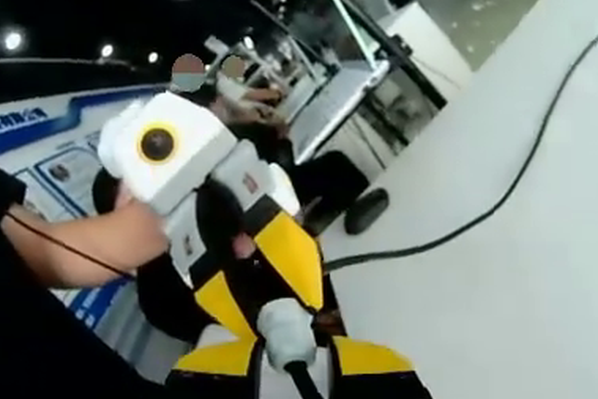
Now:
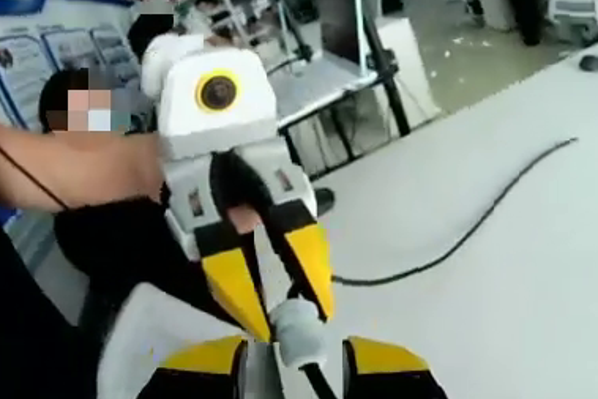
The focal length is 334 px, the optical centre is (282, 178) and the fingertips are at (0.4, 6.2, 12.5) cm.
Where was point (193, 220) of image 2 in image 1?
[187, 260]
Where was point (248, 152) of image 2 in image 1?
[218, 172]
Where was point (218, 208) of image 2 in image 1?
[205, 242]
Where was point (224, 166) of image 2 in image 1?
[208, 196]
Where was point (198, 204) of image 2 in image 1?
[189, 244]
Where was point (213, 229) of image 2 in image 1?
[201, 262]
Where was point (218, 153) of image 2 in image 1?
[198, 188]
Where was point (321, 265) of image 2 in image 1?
[300, 259]
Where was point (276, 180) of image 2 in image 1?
[245, 187]
